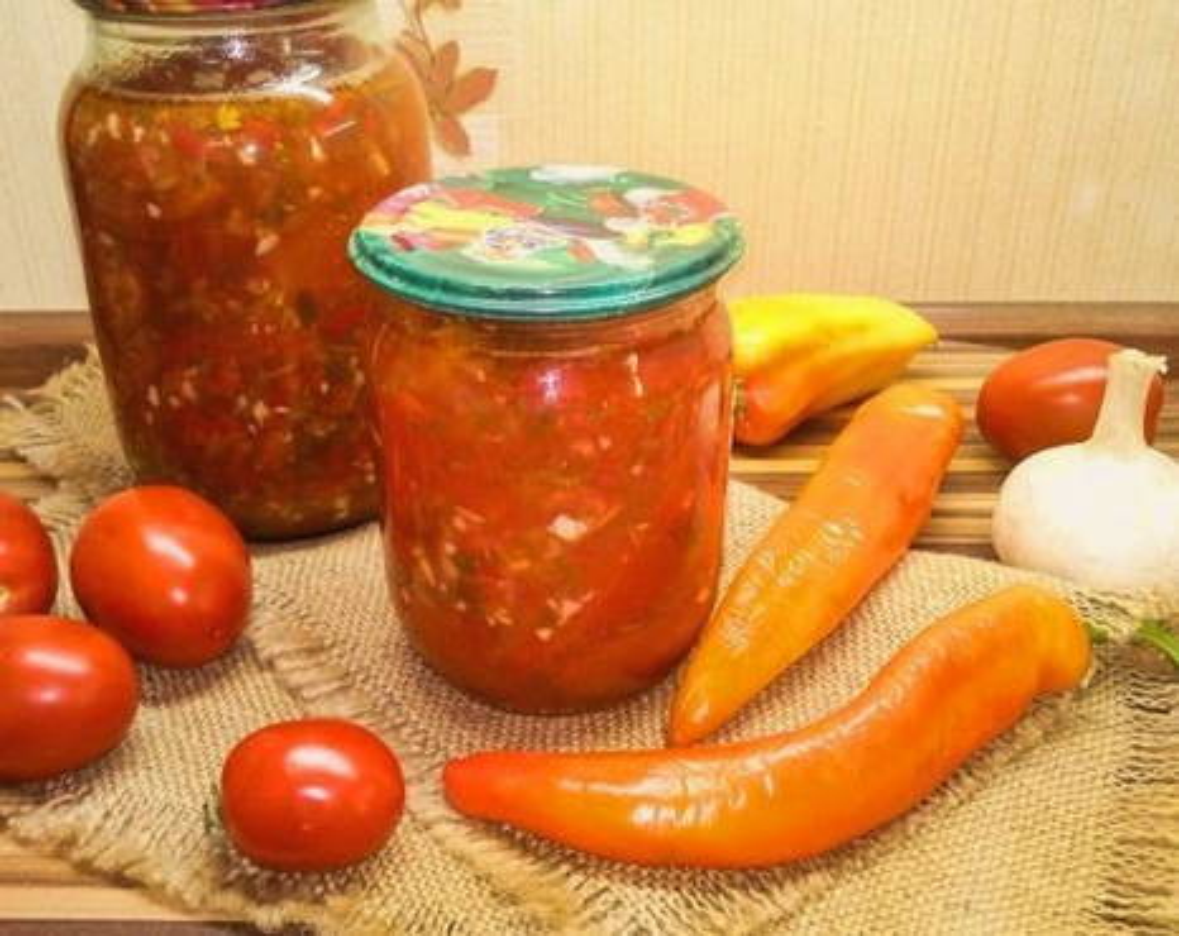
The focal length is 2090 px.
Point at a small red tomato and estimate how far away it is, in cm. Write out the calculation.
Pixel: (312, 795)
Endpoints: (221, 803), (403, 788)
Size in pixels = sqrt((403 - 221)**2 + (803 - 788)**2) = 183 px
Real size ~ 3.9 cm
Depth = focal length * real size / size in pixels = 2090 * 3.9 / 183 = 44.5 cm
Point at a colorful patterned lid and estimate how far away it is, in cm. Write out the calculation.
Pixel: (547, 241)
Endpoints: (350, 246), (740, 236)
Size in pixels = sqrt((740 - 350)**2 + (246 - 236)**2) = 390 px
Real size ~ 8.6 cm
Depth = focal length * real size / size in pixels = 2090 * 8.6 / 390 = 46.1 cm
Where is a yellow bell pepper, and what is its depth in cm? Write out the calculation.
Pixel: (815, 355)
Endpoints: (737, 383), (924, 320)
Size in pixels = sqrt((924 - 737)**2 + (383 - 320)**2) = 197 px
Real size ~ 6.0 cm
Depth = focal length * real size / size in pixels = 2090 * 6.0 / 197 = 63.7 cm
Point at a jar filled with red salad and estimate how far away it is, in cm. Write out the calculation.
Pixel: (550, 426)
Endpoints: (545, 168), (555, 709)
Size in pixels = sqrt((555 - 545)**2 + (709 - 168)**2) = 541 px
Real size ~ 12.2 cm
Depth = focal length * real size / size in pixels = 2090 * 12.2 / 541 = 47.1 cm
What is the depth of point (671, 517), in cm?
47.8
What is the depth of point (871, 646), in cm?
52.4
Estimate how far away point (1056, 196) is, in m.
0.665
